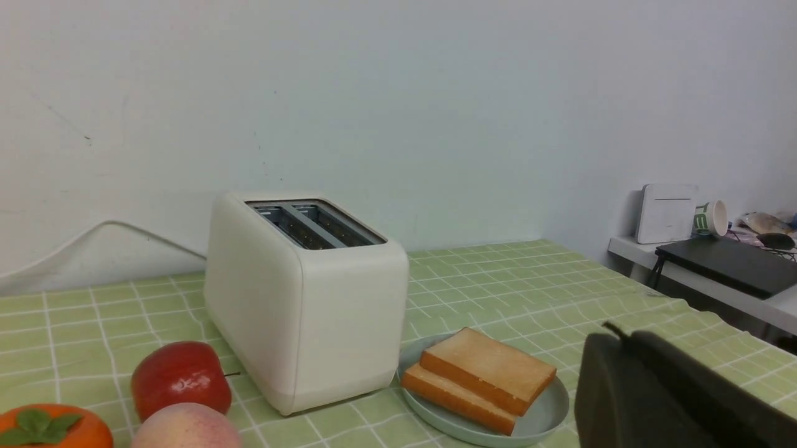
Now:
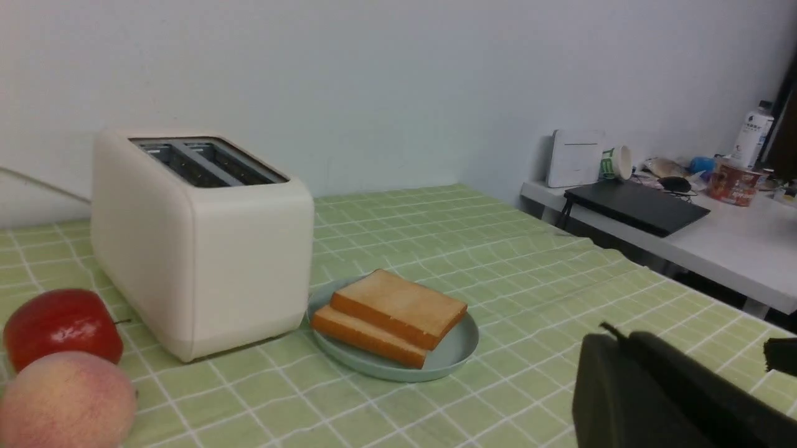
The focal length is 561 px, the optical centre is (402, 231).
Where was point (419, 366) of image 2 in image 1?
[508, 432]
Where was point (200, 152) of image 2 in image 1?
[306, 213]
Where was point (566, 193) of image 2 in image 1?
[658, 250]
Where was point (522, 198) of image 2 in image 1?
[609, 254]
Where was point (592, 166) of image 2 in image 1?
[685, 222]
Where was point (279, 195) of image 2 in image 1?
[378, 256]
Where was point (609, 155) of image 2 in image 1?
[703, 211]
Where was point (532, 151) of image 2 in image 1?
[619, 206]
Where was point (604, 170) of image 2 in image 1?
[698, 226]
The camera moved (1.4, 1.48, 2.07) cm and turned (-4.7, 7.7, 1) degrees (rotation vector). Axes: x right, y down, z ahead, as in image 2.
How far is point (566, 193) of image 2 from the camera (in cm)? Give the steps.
Match in image 1: (658, 250)
Lens distortion: small
With the camera's turn undone = (658, 250) rotated by (4.7, -7.7, -1) degrees = (572, 200)
Disparity in y = 200 − 193 = 7 px, too small to triangulate
Estimated depth ≈ 131.6 cm
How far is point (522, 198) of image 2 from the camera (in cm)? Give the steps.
Match in image 1: (609, 254)
Lens distortion: small
With the camera's turn undone = (609, 254) rotated by (4.7, -7.7, -1) degrees = (527, 205)
Disparity in y = 205 − 198 = 7 px, too small to triangulate
Estimated depth ≈ 139.8 cm
